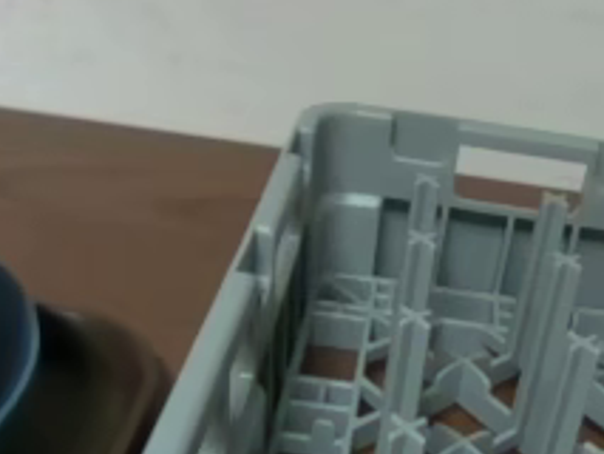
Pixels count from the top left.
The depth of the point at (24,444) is 34.4 centimetres.
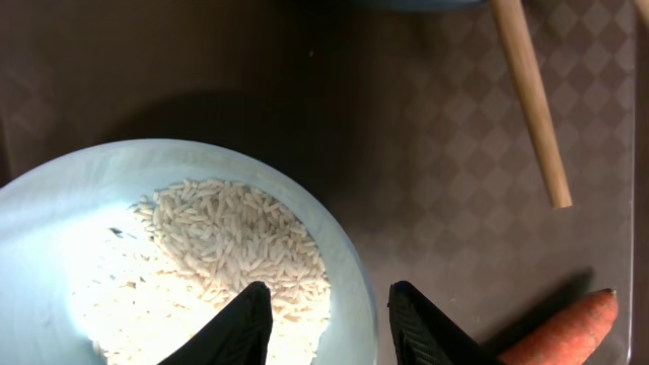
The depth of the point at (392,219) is 14.6 centimetres.
